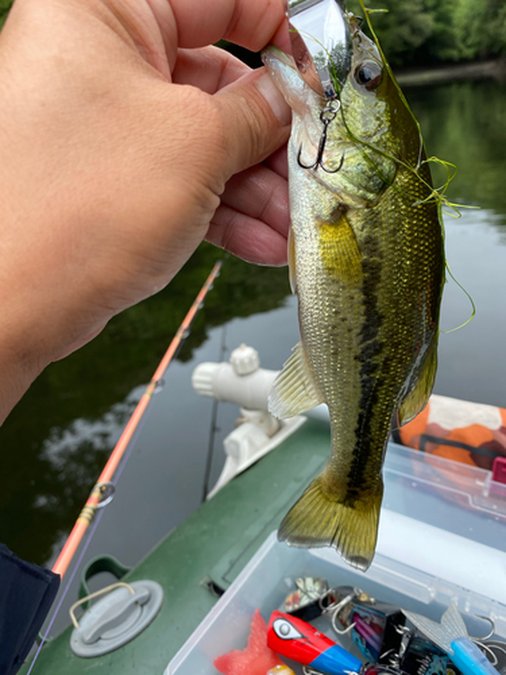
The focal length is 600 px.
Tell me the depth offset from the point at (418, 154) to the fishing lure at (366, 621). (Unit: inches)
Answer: 2.7 in
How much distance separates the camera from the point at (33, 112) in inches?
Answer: 9.3 in
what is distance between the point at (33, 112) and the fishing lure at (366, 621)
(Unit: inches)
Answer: 12.6 in
